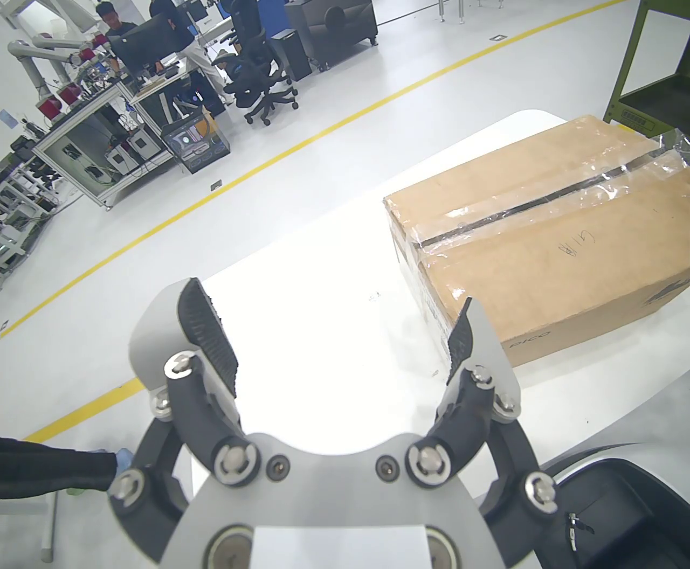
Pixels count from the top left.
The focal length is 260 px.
### What's the distance from my viewpoint to the spot at pixel x=452, y=143? Reply in plain English.
1.58 m.

### What's the distance from my viewpoint to the spot at pixel x=398, y=39? Reply in plain English.
2.88 m.

### What's the distance from my viewpoint to the spot at pixel x=376, y=81? Reply in plain English.
2.43 m.

### What's the distance from my viewpoint to the spot at pixel x=246, y=149? Reply in plain English.
2.50 m.

### What's the distance from my viewpoint to the spot at pixel x=501, y=322? Reply in plain English.
0.23 m.

### What's the distance from my viewpoint to the spot at pixel x=139, y=308? Reply in plain English.
1.71 m.

### What distance separates the spot at pixel x=80, y=265 from the camera? Reply in plain English.
Roughly 2.39 m from the viewpoint.

